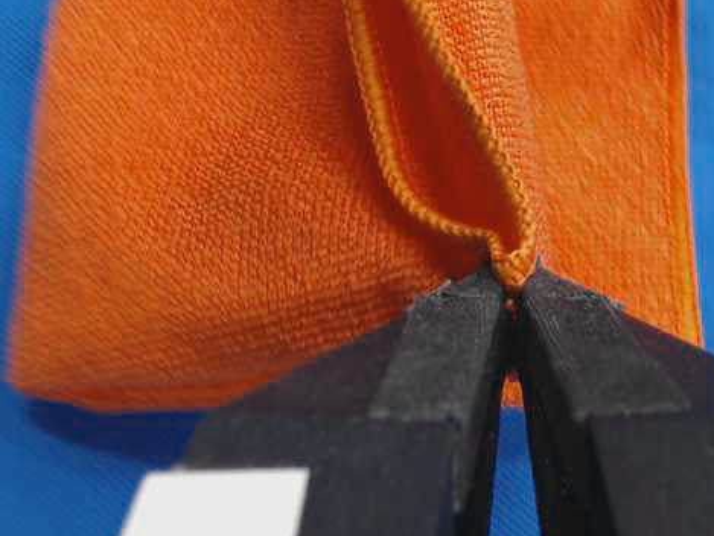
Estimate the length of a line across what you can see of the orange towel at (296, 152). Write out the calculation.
Physical size: about 13.4 cm
Edges: (35, 152), (685, 152)
Apparent size = 685 - 35 = 650 px
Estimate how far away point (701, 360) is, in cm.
9.7
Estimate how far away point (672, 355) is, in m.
0.099
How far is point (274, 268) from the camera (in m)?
0.172
